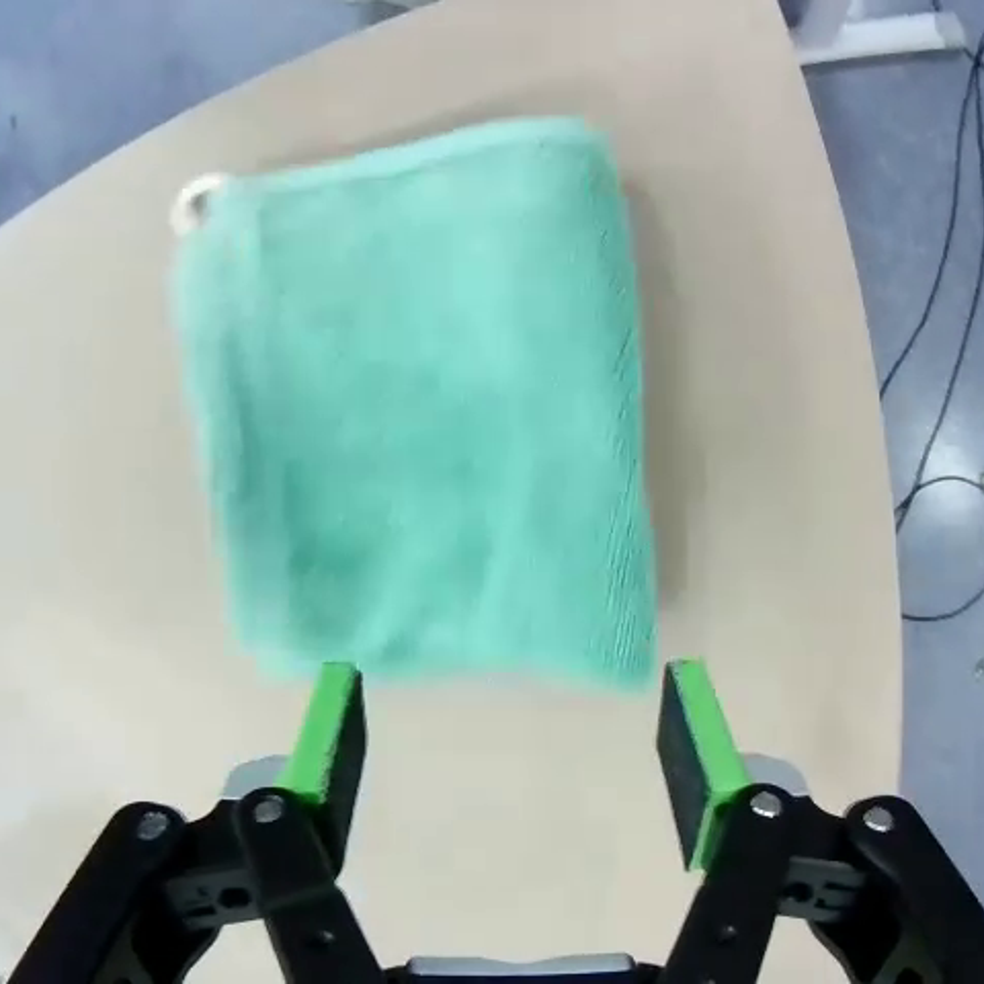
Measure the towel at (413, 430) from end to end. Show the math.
Actual size ≈ 17.9 cm
Edges: (396, 145), (429, 673)
Size in pixels = sqrt((429 - 396)^2 + (673 - 145)^2) = 529 px
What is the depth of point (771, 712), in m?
0.26
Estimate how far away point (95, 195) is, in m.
0.28
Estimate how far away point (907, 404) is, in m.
1.00
